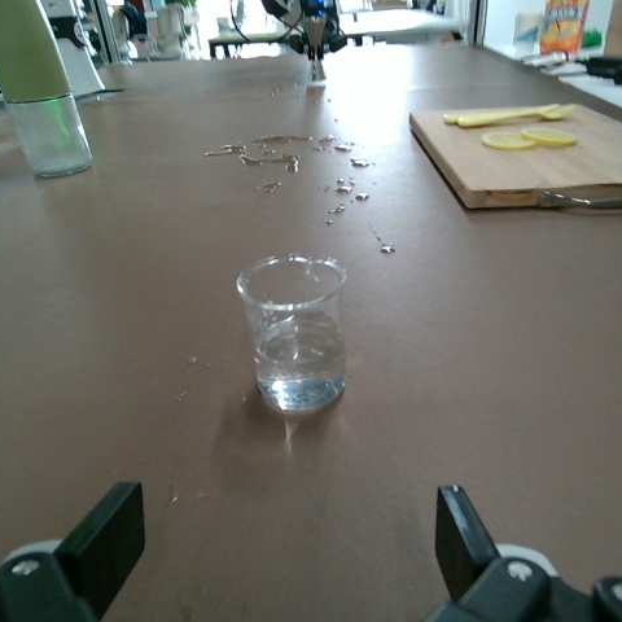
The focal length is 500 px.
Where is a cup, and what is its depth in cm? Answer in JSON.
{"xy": [302, 375], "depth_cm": 23.6}
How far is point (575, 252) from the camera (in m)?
0.36
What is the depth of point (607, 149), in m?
0.51
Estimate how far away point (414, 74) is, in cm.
110.6
